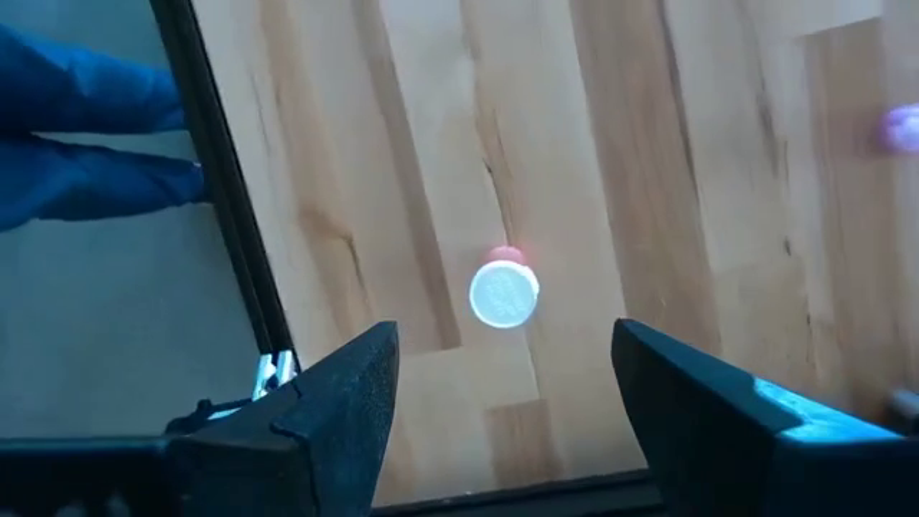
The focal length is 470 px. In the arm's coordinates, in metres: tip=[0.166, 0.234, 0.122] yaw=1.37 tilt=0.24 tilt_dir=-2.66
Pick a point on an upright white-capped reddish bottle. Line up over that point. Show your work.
Upright white-capped reddish bottle: at (504, 293)
Where the gripper would land: (525, 275)
Error right in the image ≈ -0.009 m
Error up in the image ≈ -0.007 m
Image right, in the arm's axes = (cos(yaw), sin(yaw)) = (cos(1.37), sin(1.37)) = (0.199, 0.980)
Image up, in the arm's axes = (-sin(yaw), cos(yaw)) = (-0.980, 0.199)
Move = error right × image right + error up × image up = -0.009 × (0.199, 0.980) + (-0.007) × (-0.980, 0.199) = (0.005, -0.010) m
Goal = tip + move = (0.166, 0.234) + (0.005, -0.010) = (0.171, 0.224) m
Length of the move = √(0.005² + (-0.010)²) = 0.011 m
Lined up before moving (within 0.02 m)? 0.011 < 0.02, so yes
